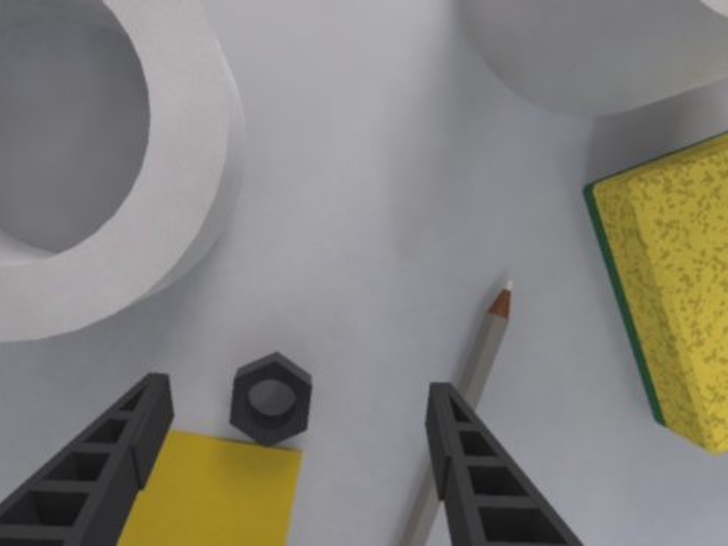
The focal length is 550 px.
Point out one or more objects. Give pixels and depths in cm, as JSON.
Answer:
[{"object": "nut", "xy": [267, 423], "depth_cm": 18.5}, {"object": "tile", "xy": [214, 495], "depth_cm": 19.1}, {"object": "pencil", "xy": [470, 392], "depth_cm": 19.2}, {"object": "sponge", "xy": [719, 279], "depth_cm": 17.6}]

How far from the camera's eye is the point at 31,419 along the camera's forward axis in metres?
0.18

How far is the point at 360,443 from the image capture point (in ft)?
0.65

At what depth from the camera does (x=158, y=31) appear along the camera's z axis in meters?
0.13

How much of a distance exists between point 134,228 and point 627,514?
201 mm

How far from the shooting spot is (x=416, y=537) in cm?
19.5

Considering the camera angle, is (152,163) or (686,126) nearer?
(152,163)

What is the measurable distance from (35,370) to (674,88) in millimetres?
214

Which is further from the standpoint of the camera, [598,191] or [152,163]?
[598,191]

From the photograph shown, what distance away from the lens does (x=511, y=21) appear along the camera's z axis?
16.2 centimetres

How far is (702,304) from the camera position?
17.6cm

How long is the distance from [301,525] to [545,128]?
0.541 feet

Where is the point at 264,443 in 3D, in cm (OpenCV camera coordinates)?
(-3.3, 5.6, 18.0)

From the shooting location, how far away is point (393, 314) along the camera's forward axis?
0.20 metres

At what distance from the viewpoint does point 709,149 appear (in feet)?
0.57

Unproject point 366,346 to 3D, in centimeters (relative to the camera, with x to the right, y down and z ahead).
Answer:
(0.1, 2.6, 19.5)

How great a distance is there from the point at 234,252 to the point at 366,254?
0.04 m
